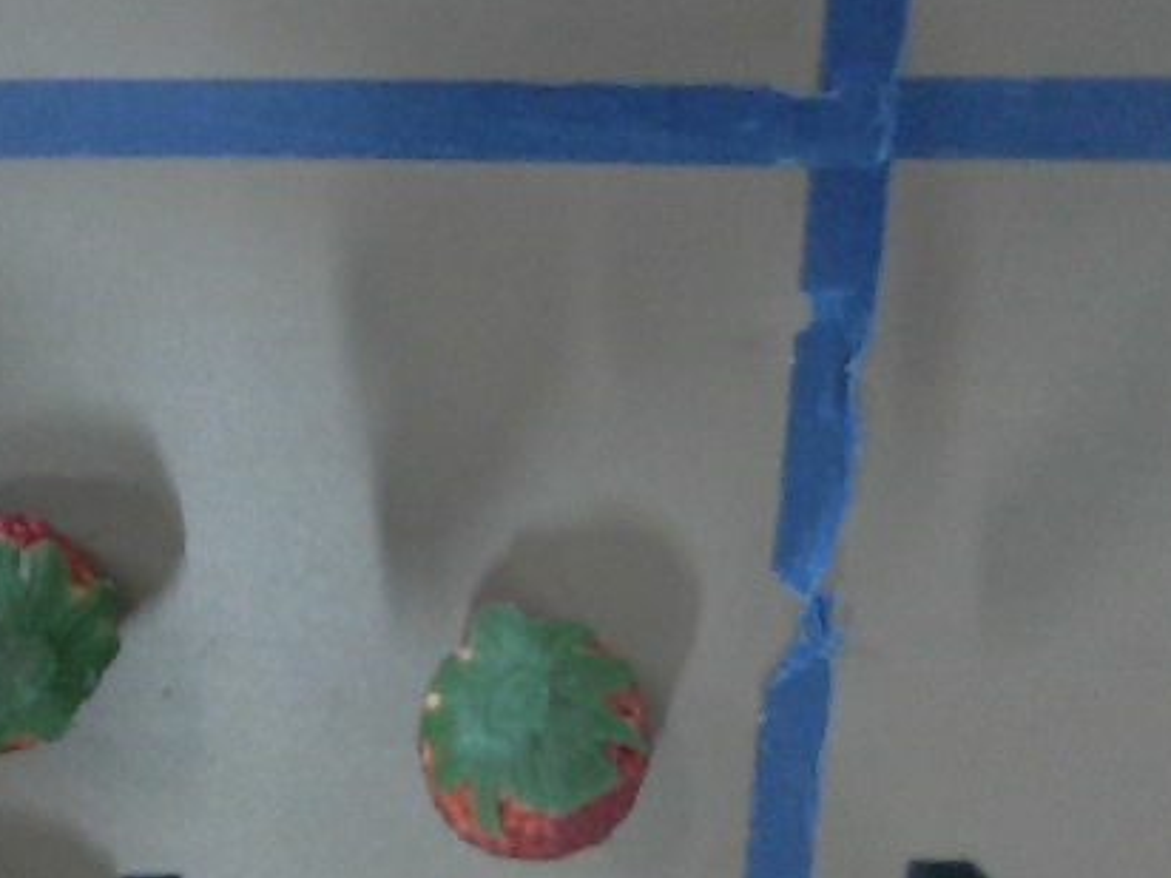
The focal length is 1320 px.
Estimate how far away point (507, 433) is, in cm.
17.6
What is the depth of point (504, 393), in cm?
17.5
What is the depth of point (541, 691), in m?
0.16
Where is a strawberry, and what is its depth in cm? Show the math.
Location: (532, 745)
Edges: (532, 620), (532, 856)
Size in the image = 856 - 620 = 236 px
Physical size ~ 2.9 cm
Depth = focal length * physical size / size in the image = 1320 * 2.9 / 236 = 16.2 cm
